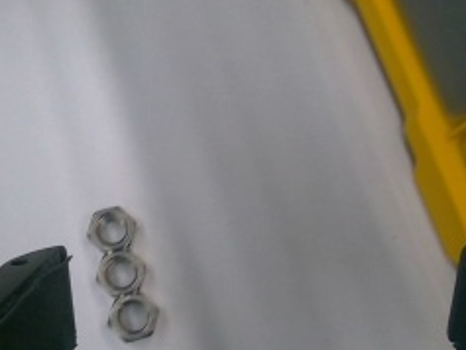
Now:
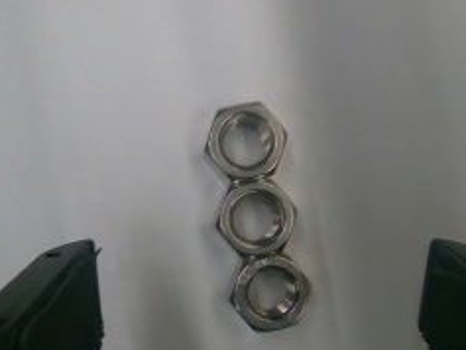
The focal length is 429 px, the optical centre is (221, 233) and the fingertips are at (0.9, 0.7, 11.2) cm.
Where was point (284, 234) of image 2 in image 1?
[138, 281]
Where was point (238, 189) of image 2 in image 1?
[109, 257]
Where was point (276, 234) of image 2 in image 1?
[133, 281]
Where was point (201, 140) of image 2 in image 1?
[85, 230]
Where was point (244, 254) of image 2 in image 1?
[116, 295]
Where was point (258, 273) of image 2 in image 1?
[125, 305]
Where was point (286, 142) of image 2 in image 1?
[137, 228]
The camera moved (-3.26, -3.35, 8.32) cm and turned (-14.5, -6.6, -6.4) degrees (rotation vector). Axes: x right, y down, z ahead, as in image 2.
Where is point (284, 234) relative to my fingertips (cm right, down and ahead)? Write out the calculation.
Same point in image 1: (138, 281)
Lens distortion: small
Corrected for the turn = (138, 281) rotated by (14.5, 6.6, 6.4) degrees = (189, 165)
Parallax in x = 189 − 284 = -95 px
Pixels from centre = 189 − 221 = -32 px
Depth = (focal length × move right − pixels from centre × move ahead) ÷ parallax = (429 × (-3.26) − (-32) × 8.32) ÷ (-95) = (-1398.54 − (-266.24)) ÷ (-95) = -1132.3 ÷ (-95) = 11.9 cm
Right of the camera = (x − centre x) × depth ÷ focal length = (284 − 221) × 11.9 ÷ 429 = 1.7 cm
Down from the camera = (y − centre y) × depth ÷ focal length = (234 − 233) × 11.9 ÷ 429 = 0.0 cm
From the fingertips = (right, down, depth) − fingertips = (1.7, 0.0, 11.9) − (0.9, 0.7, 11.2) = (0.8, -0.7, 0.7) cm
Between the fingers? maybe
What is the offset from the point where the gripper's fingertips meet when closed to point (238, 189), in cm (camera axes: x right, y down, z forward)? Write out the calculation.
Same point in image 1: (109, 257)
Lens distortion: small
Corrected for the turn = (109, 257) rotated by (14.5, 6.6, 6.4) degrees = (163, 138)
Parallax in x = 163 − 238 = -75 px
Pixels from centre = 163 − 221 = -58 px
Depth = (focal length × move right − pixels from centre × move ahead) ÷ parallax = (429 × (-3.26) − (-58) × 8.32) ÷ (-75) = (-1398.54 − (-482.56)) ÷ (-75) = -915.98 ÷ (-75) = 12.2 cm
Right of the camera = (x − centre x) × depth ÷ focal length = (238 − 221) × 12.2 ÷ 429 = 0.5 cm
Down from the camera = (y − centre y) × depth ÷ focal length = (189 − 233) × 12.2 ÷ 429 = -1.3 cm
From the fingertips = (right, down, depth) − fingertips = (0.5, -1.3, 12.2) − (0.9, 0.7, 11.2) = (-0.4, -2.0, 1.0) cm
Between the fingers? no
